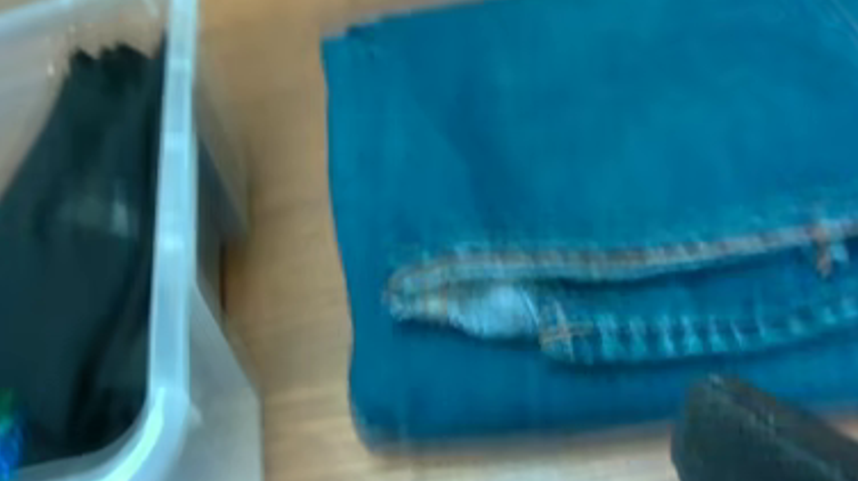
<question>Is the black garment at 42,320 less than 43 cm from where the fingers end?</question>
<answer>yes</answer>
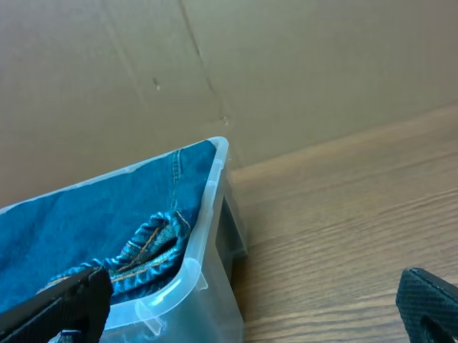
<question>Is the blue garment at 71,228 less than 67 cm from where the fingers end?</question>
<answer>yes</answer>
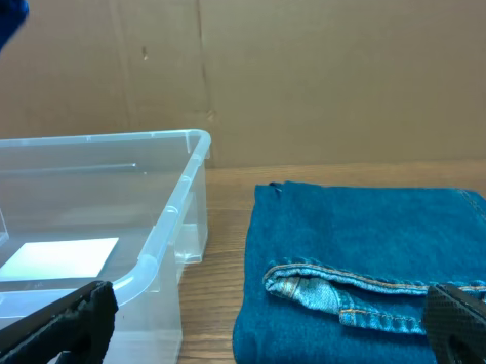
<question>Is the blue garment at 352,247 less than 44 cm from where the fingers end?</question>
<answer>yes</answer>
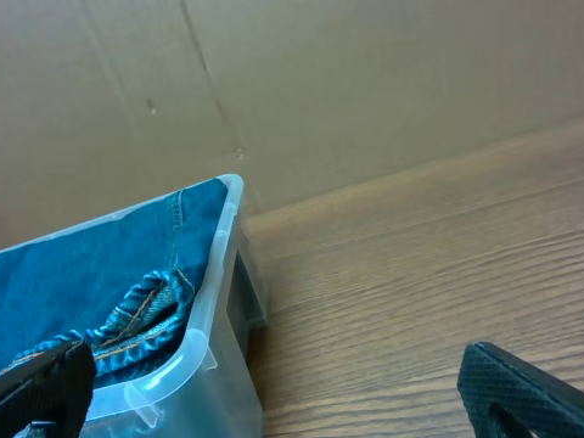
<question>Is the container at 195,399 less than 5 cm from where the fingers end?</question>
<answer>no</answer>
